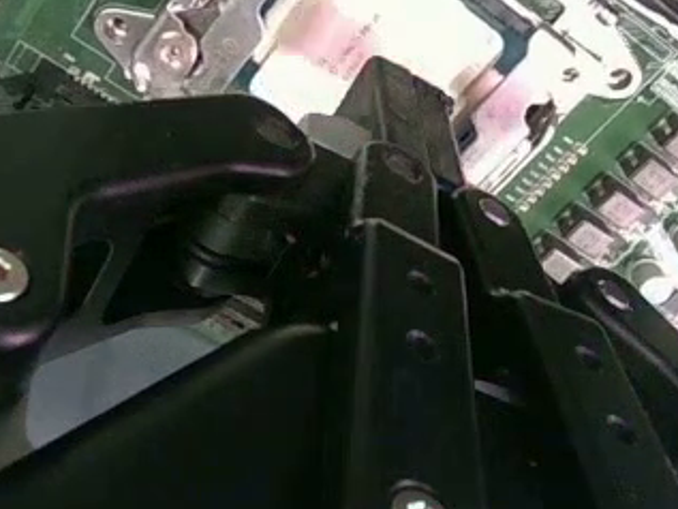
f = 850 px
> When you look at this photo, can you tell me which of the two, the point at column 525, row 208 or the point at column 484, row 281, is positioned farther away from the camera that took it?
the point at column 525, row 208
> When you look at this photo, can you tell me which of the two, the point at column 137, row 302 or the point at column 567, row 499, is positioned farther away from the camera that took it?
the point at column 137, row 302
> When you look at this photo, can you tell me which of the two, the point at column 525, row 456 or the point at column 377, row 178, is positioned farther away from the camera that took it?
the point at column 377, row 178
